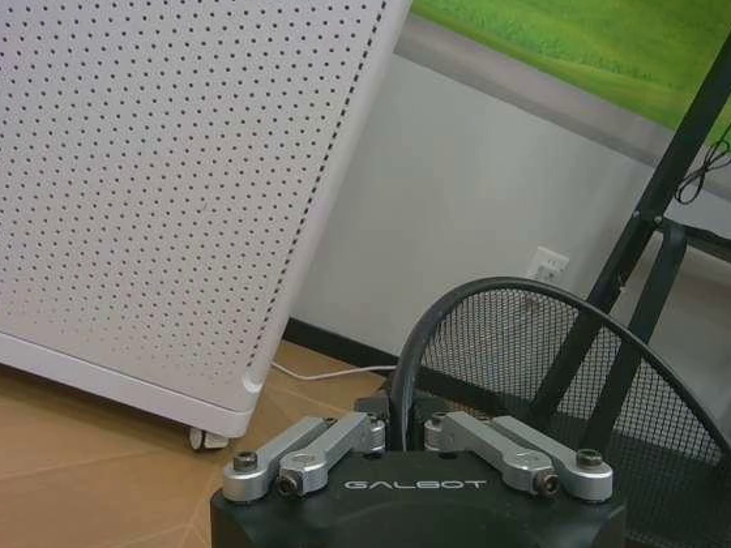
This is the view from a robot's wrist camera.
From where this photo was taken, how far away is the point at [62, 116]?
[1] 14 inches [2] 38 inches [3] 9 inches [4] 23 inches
4
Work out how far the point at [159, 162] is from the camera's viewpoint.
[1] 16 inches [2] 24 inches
2
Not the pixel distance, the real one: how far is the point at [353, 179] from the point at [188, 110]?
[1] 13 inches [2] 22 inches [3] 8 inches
2
